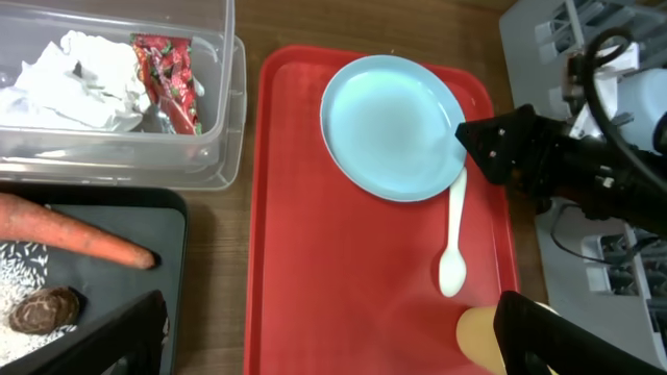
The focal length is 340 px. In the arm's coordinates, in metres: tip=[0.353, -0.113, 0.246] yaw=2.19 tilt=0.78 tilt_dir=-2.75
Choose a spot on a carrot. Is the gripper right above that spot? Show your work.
Carrot: at (31, 223)
Where the gripper would land: (274, 297)
Offset right in the picture ≈ -0.203 m
Offset up in the picture ≈ 0.056 m
Picture right, in the arm's axes = (cos(yaw), sin(yaw)) = (cos(2.19), sin(2.19)) = (-0.580, 0.814)
Picture up, in the arm's axes = (-sin(yaw), cos(yaw)) = (-0.814, -0.580)
Move = offset right · picture right + offset up · picture up = -0.203 · (-0.580, 0.814) + 0.056 · (-0.814, -0.580) = (0.072, -0.198) m
New position = tip + move = (0.353, -0.113) + (0.072, -0.198) = (0.425, -0.311) m
Length of the move = √(0.072² + (-0.198)²) = 0.211 m
Lined up (within 0.02 m)? 0.211 ≥ 0.02, so no
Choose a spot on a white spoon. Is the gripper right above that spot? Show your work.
White spoon: at (452, 271)
Where the gripper would land: (274, 297)
Offset right in the picture ≈ 0.192 m
Offset up in the picture ≈ 0.029 m
Picture right, in the arm's axes = (cos(yaw), sin(yaw)) = (cos(2.19), sin(2.19)) = (-0.580, 0.814)
Picture up, in the arm's axes = (-sin(yaw), cos(yaw)) = (-0.814, -0.580)
Move = offset right · picture right + offset up · picture up = 0.192 · (-0.580, 0.814) + 0.029 · (-0.814, -0.580) = (-0.135, 0.139) m
New position = tip + move = (0.353, -0.113) + (-0.135, 0.139) = (0.218, 0.026) m
Length of the move = √((-0.135)² + 0.139²) = 0.194 m
Lined up (within 0.02 m)? 0.194 ≥ 0.02, so no
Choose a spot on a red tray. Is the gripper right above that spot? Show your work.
Red tray: at (350, 316)
Where the gripper would land: (274, 297)
Offset right in the picture ≈ 0.078 m
Offset up in the picture ≈ -0.018 m
Picture right, in the arm's axes = (cos(yaw), sin(yaw)) = (cos(2.19), sin(2.19)) = (-0.580, 0.814)
Picture up, in the arm's axes = (-sin(yaw), cos(yaw)) = (-0.814, -0.580)
Move = offset right · picture right + offset up · picture up = 0.078 · (-0.580, 0.814) + (-0.018) · (-0.814, -0.580) = (-0.031, 0.074) m
New position = tip + move = (0.353, -0.113) + (-0.031, 0.074) = (0.322, -0.039) m
Length of the move = √((-0.031)² + 0.074²) = 0.080 m
Lined up (within 0.02 m)? 0.080 ≥ 0.02, so no
